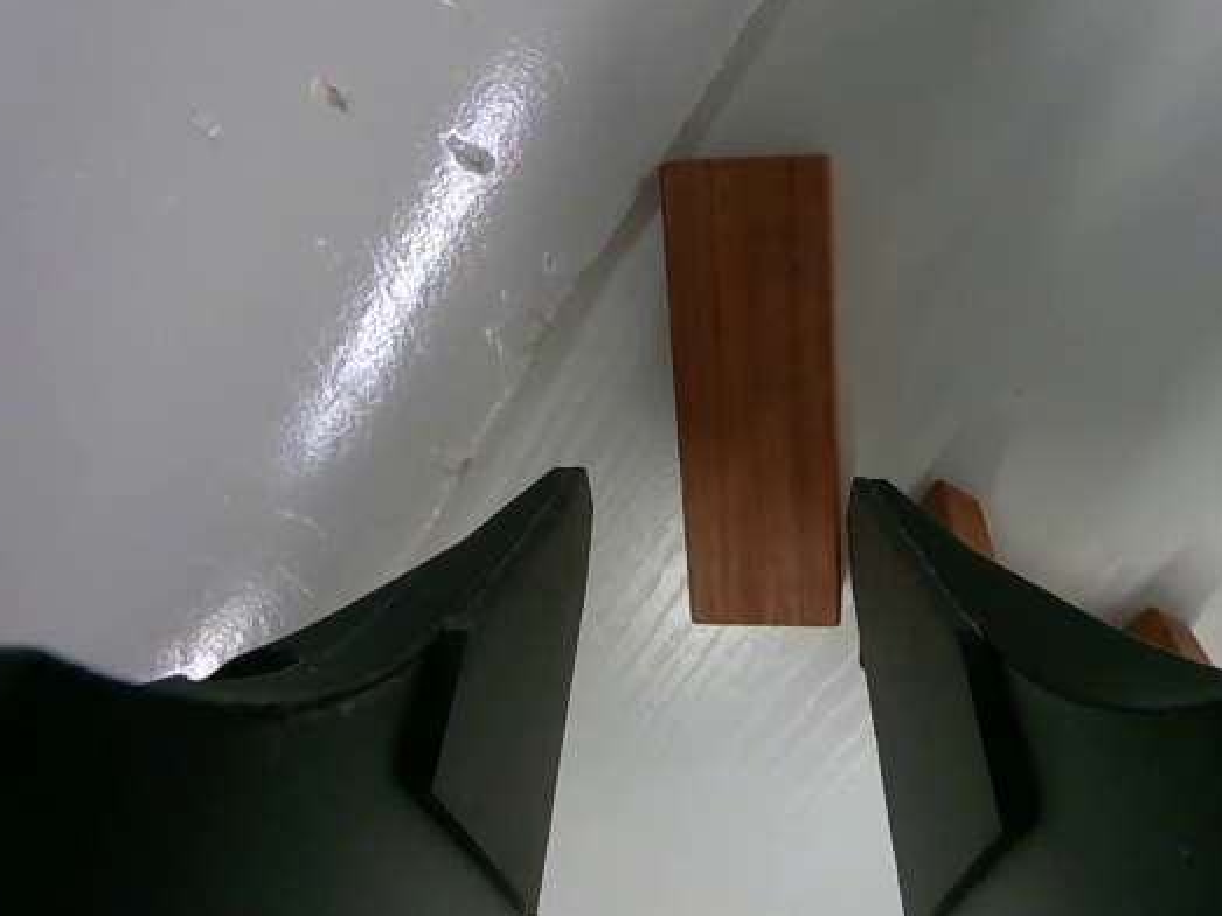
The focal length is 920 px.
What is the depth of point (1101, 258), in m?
0.164
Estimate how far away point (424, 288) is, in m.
0.180
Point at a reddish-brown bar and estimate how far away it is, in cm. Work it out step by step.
Pixel: (751, 417)
Endpoints: (745, 156), (762, 626)
Apparent size = sqrt((762 - 745)^2 + (626 - 156)^2) = 470 px
True size ≈ 8.8 cm
Distance from the camera = focal length * true size / apparent size = 920 * 8.8 / 470 = 17.2 cm
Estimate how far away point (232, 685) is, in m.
0.069
